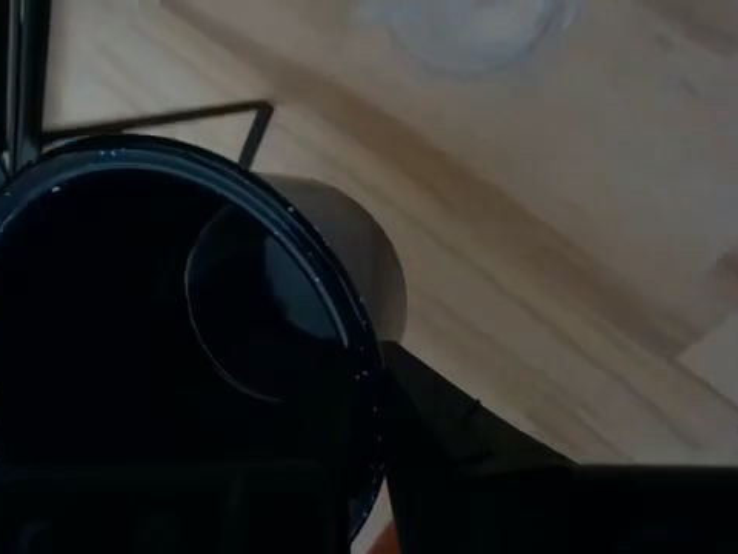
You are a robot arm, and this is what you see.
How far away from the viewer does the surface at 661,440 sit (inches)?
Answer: 12.6 inches.
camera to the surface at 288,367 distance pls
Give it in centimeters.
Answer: 16.2 centimeters.
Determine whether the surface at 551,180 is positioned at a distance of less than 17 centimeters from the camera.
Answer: No.
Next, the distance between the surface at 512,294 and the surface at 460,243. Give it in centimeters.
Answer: 4.6 centimeters.
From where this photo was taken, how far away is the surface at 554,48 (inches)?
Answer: 10.6 inches.
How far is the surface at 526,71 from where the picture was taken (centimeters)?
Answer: 27.9 centimeters.
